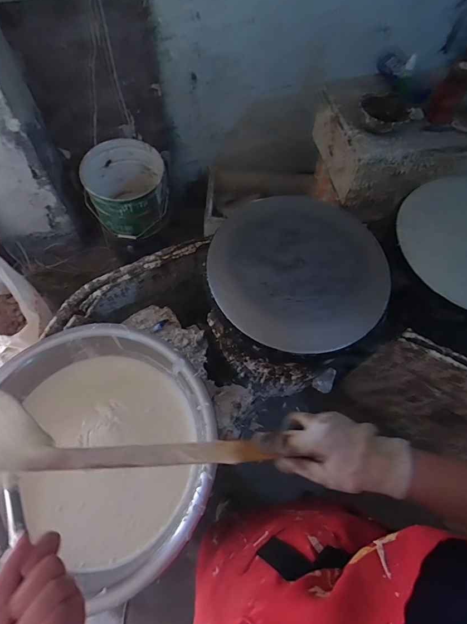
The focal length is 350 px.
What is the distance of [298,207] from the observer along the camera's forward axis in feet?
2.738

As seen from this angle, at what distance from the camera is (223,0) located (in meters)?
1.131

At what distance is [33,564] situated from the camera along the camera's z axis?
0.895 feet

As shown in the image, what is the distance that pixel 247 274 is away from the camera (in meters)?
0.737

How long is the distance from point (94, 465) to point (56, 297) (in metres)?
1.121

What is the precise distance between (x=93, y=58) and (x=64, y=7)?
156mm

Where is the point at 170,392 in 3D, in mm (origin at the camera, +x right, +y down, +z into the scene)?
(-144, 184, 792)

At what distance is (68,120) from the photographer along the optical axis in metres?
1.395

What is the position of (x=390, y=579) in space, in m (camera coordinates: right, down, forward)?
(0.125, 0.212, 0.275)

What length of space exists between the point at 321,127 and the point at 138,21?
0.678 meters

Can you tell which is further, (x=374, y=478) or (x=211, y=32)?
(x=211, y=32)

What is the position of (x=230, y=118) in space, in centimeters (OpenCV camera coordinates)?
(-1.4, -85.6, 153.8)

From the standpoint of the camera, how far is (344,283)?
0.724 m

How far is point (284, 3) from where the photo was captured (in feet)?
3.846

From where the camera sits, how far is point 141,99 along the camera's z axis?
1.332m

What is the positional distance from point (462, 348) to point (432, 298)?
0.274 m

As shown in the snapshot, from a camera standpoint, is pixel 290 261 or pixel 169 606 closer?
pixel 290 261

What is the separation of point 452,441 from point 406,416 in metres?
0.149

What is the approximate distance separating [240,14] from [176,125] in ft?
1.518

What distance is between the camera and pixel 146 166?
144.4cm

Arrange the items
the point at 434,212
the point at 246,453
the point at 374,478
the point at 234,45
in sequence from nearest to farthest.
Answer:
1. the point at 374,478
2. the point at 246,453
3. the point at 434,212
4. the point at 234,45

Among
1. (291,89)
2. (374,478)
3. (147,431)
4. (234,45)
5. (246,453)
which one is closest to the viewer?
(374,478)

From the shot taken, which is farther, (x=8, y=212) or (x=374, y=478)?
(x=8, y=212)
